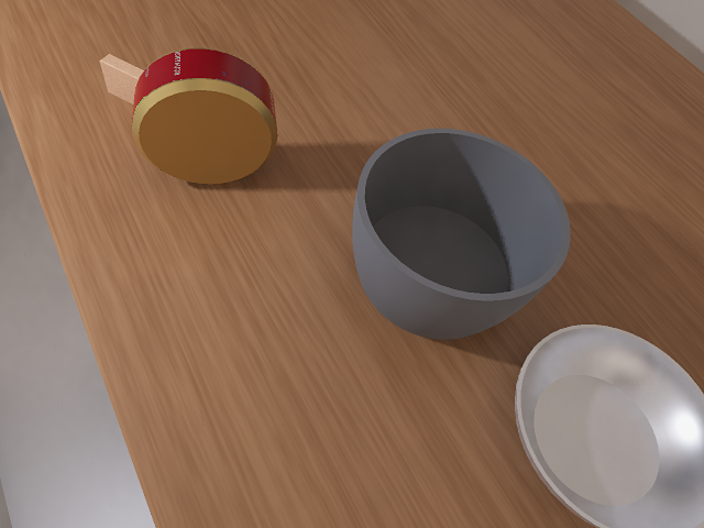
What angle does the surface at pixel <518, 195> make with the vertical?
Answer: 5 deg
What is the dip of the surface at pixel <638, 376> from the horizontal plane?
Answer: 47 deg
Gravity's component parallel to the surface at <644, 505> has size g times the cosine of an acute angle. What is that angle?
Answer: 50 deg
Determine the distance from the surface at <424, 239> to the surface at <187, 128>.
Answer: 6.3 inches
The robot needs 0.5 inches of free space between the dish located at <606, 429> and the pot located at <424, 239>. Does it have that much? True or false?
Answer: true
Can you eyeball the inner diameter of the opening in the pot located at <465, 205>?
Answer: 4.4 inches
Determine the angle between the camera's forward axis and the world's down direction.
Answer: 34 deg
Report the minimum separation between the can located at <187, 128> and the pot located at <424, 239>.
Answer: 2.5 inches
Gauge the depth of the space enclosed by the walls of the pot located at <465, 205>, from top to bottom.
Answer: 2.3 inches
